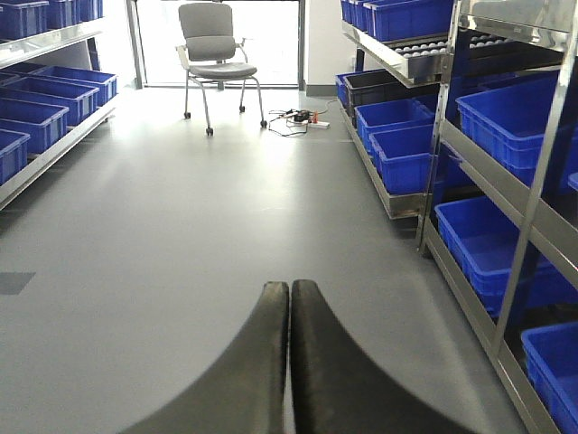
Give me the range from the camera to the surface at (484, 322). Answer in metres.
=> 1.27 meters.
What is the depth value of the surface at (333, 174)? Answer in metres.
=> 2.66 meters.
distance camera the surface at (206, 201)
Answer in metres.
=> 2.42 meters.
Could you figure out which of the surface at (353, 86) and the surface at (392, 331) is farther away?
=> The surface at (353, 86).
Distance from camera to the surface at (92, 161): does it exceed 6 meters? Return a boolean.
=> False
The surface at (225, 211) — depth? Answer in metres.
=> 2.31 meters.
